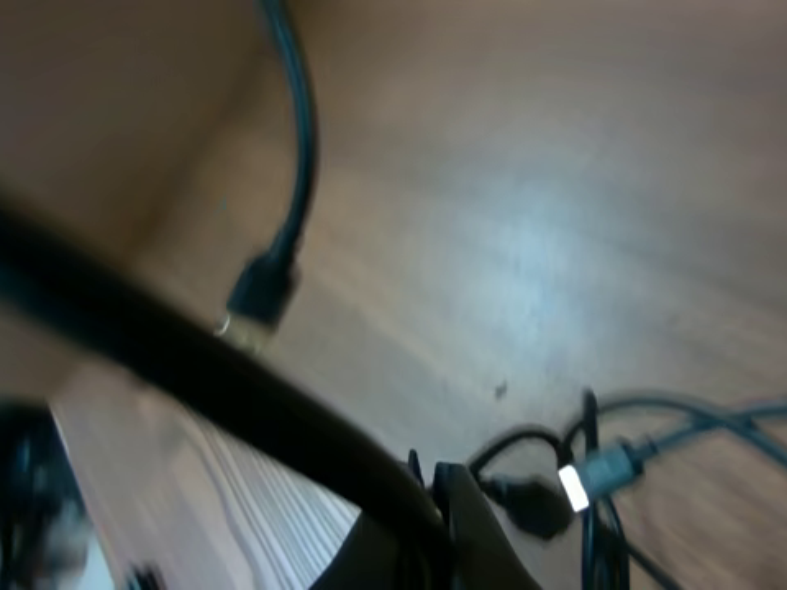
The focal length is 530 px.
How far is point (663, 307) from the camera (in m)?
0.347
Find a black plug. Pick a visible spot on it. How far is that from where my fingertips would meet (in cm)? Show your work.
Where the fingertips would meet: at (429, 488), depth: about 9.5 cm
Black plug: at (536, 505), depth: about 35.0 cm
Ahead = object depth - fingertip depth = 35.0 - 9.5 = 25.5 cm
Right of the fingertips: about 7.0 cm
Down from the fingertips: about 10.5 cm
Straight-line distance = sqrt(ahead^2 + right^2 + down^2) = sqrt(25.5^2 + 7.0^2 + 10.5^2) = 28.5 cm
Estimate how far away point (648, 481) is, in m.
0.320
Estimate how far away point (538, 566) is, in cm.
33.9
